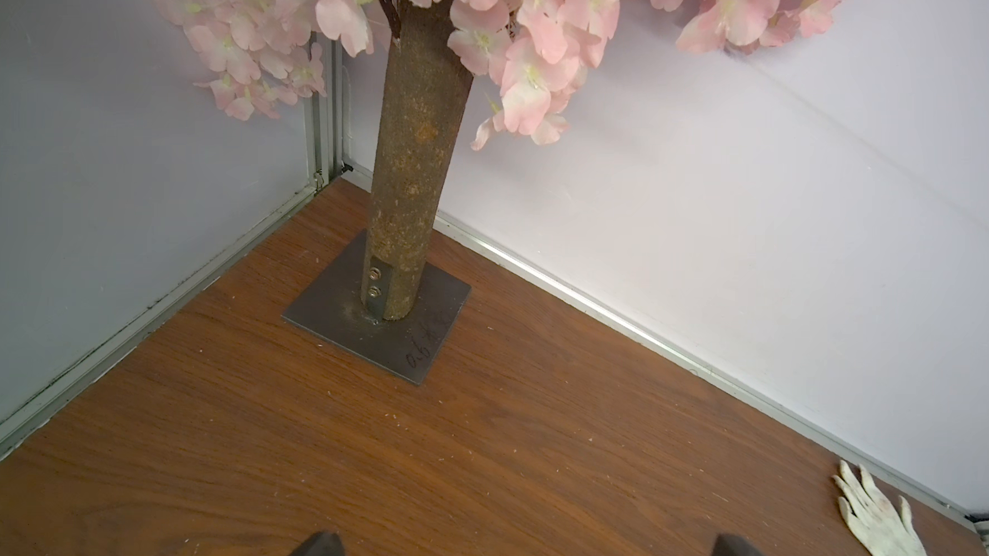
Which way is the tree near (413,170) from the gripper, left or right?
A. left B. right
A
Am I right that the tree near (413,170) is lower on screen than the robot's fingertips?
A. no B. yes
A
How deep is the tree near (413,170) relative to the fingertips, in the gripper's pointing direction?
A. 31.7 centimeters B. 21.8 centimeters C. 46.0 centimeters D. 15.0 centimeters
B
